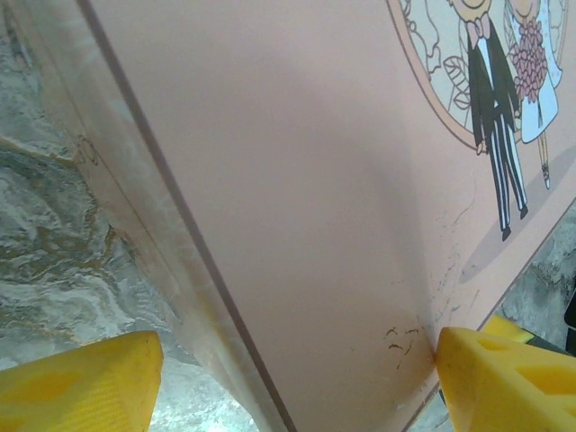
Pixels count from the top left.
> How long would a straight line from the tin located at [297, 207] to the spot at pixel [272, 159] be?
1.0cm.
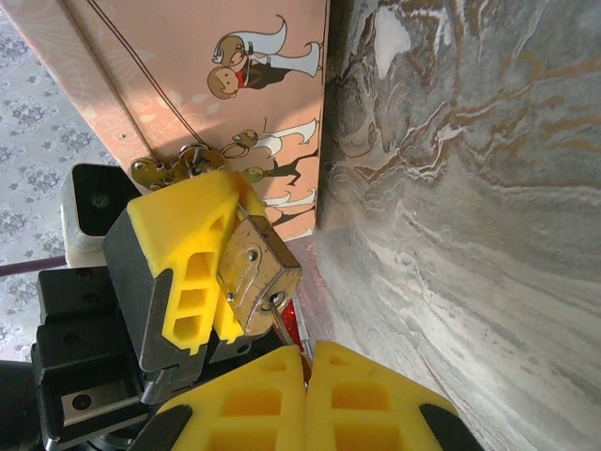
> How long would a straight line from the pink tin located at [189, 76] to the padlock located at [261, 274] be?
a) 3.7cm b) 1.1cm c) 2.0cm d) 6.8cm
d
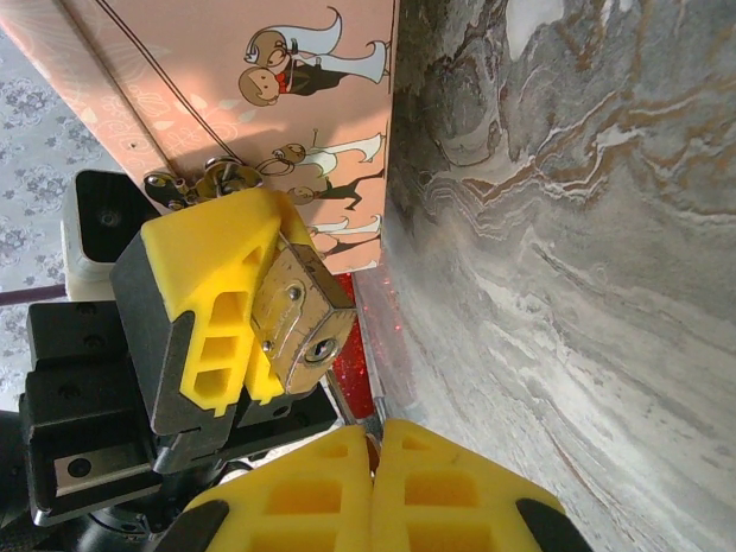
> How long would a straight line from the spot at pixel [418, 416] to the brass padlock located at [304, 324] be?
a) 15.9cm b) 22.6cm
b
